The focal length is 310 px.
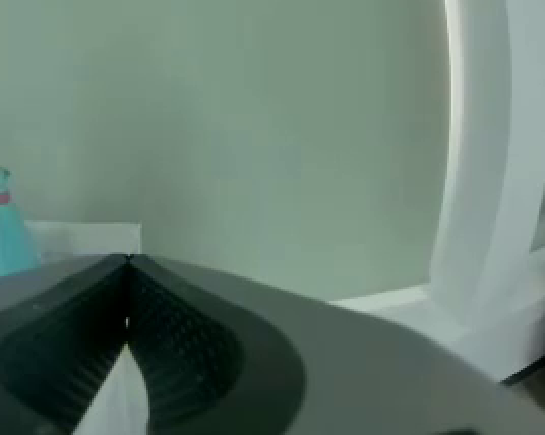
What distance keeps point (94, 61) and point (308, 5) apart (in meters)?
0.488

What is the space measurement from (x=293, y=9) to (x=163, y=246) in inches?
24.41

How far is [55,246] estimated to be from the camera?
432 millimetres

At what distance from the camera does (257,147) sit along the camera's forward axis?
68.5 cm

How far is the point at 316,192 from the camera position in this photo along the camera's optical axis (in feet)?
2.526

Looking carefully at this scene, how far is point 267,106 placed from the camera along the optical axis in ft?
2.144

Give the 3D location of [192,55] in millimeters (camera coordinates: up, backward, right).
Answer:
(327, -563, -148)

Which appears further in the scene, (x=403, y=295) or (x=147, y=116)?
(x=403, y=295)

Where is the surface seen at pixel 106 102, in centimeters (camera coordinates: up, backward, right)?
(23.2, -55.2, -33.9)

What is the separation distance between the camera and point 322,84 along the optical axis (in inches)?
26.28

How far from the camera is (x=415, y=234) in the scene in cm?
91.0

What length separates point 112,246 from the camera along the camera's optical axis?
18.10 inches

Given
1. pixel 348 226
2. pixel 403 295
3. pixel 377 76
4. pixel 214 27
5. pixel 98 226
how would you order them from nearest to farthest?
1. pixel 98 226
2. pixel 214 27
3. pixel 377 76
4. pixel 348 226
5. pixel 403 295

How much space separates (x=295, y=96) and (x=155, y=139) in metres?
0.322

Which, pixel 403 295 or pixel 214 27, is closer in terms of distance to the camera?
pixel 214 27

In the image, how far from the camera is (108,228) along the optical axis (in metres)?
0.465

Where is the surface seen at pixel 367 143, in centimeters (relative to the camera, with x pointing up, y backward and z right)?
(16.2, -75.6, 22.7)

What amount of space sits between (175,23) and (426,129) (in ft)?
2.153

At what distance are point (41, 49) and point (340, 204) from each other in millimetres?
790

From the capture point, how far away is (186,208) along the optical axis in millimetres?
703

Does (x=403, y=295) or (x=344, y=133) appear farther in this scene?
(x=403, y=295)

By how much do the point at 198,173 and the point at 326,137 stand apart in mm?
300

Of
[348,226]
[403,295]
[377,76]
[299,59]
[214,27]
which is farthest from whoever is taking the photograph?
[403,295]
